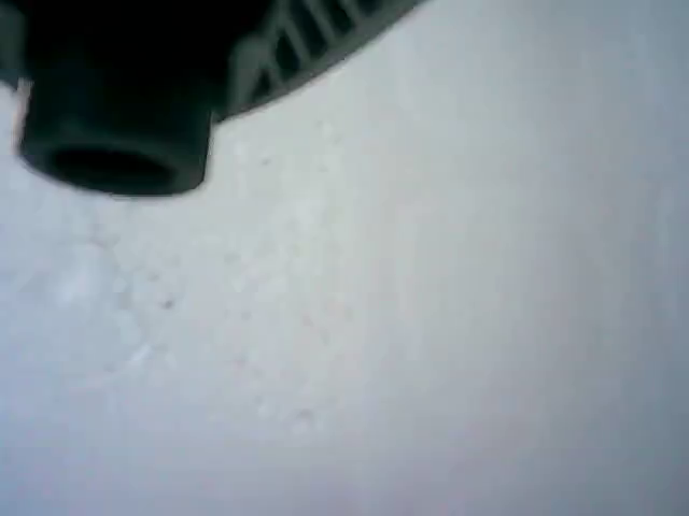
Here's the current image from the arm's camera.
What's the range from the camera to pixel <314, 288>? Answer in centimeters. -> 25.8 centimeters
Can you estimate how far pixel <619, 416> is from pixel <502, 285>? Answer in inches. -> 4.0 inches
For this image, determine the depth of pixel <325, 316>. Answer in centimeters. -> 26.1 centimeters
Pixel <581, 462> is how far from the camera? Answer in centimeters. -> 27.6 centimeters
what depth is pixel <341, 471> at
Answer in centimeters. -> 27.7 centimeters
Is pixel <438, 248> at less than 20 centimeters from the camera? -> no
